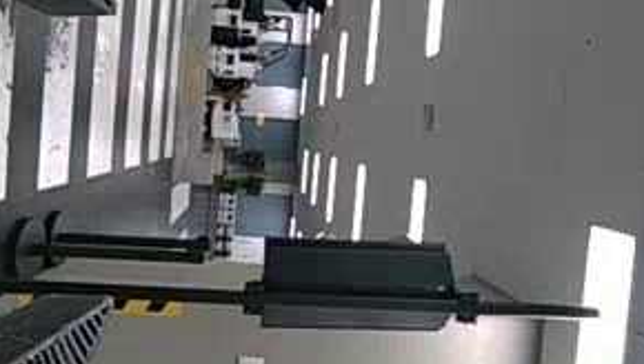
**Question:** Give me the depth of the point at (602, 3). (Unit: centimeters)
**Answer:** About 223.4 cm.

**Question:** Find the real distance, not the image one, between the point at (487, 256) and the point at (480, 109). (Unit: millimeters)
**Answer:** About 991 mm.

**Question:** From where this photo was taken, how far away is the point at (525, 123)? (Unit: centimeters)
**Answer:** About 281.5 cm.

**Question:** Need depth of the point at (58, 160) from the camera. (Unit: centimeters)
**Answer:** About 245.5 cm.

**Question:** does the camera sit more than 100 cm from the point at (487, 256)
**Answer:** Yep.

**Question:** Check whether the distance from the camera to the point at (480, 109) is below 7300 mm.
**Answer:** Yep.

